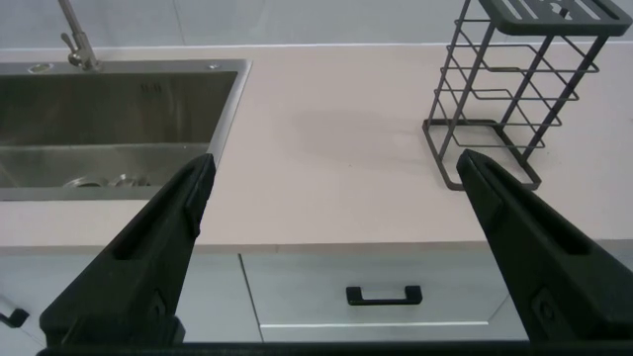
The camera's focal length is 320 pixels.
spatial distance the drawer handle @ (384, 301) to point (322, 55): 20.5 inches.
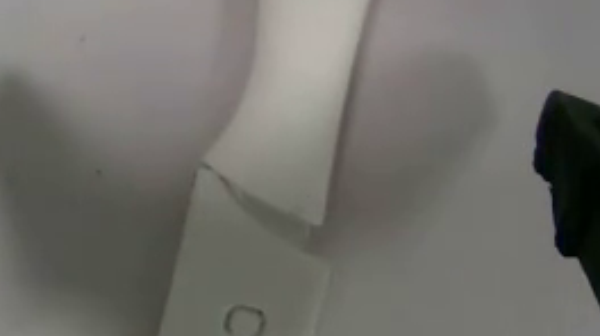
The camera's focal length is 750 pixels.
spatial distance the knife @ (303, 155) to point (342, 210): 0.6 inches.
